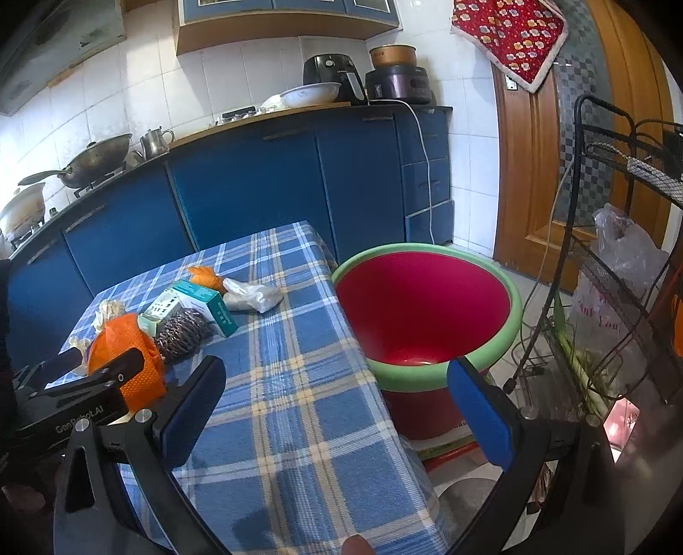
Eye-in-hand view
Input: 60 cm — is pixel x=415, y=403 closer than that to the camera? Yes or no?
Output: Yes
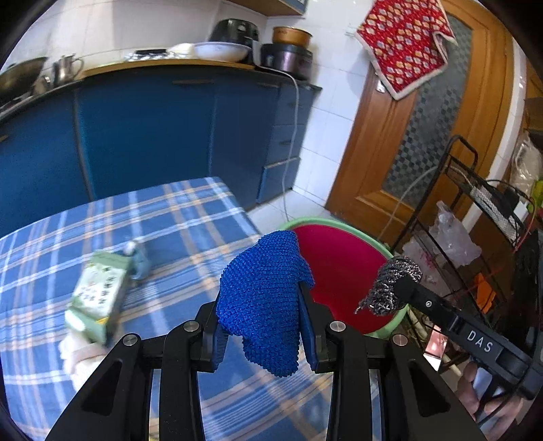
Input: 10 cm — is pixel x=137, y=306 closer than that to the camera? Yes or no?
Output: No
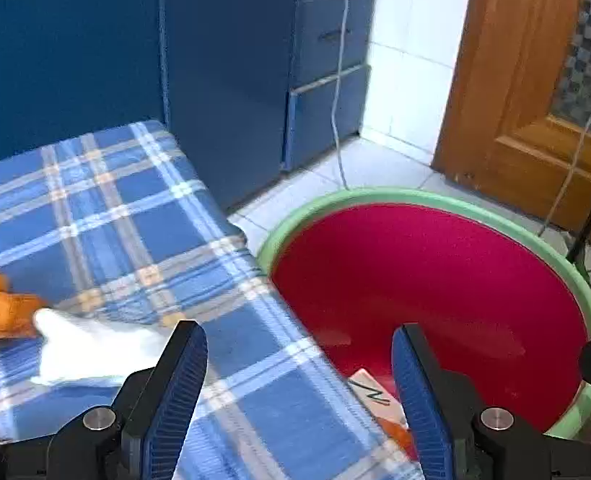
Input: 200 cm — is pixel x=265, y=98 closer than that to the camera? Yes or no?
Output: Yes
